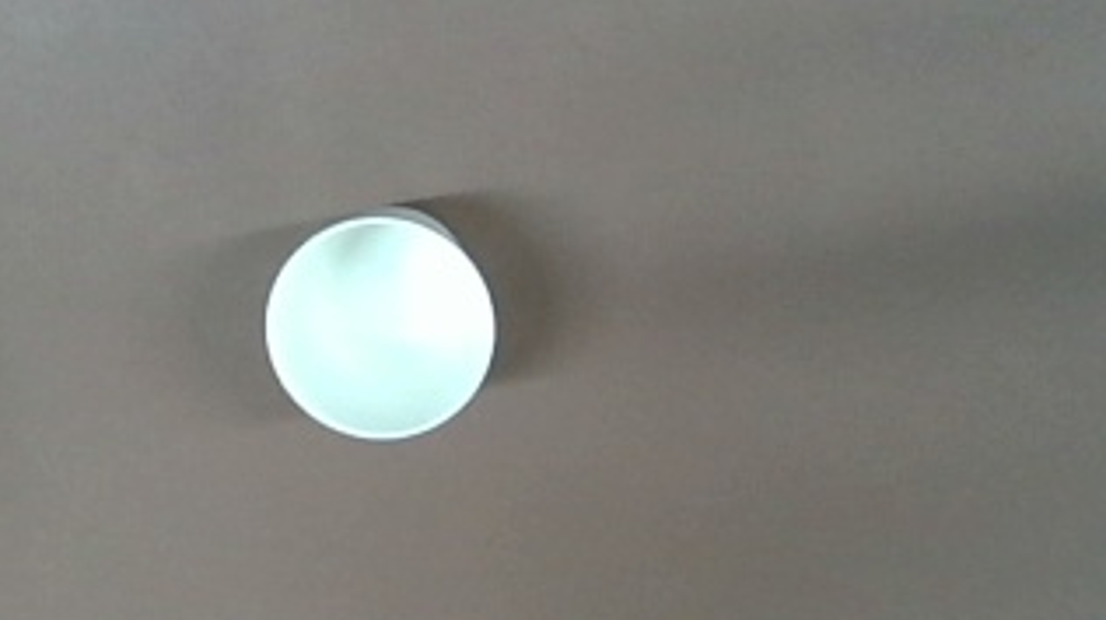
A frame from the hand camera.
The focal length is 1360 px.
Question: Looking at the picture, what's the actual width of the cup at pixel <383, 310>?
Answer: 8.2 cm

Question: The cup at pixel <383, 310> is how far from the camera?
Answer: 49.3 cm

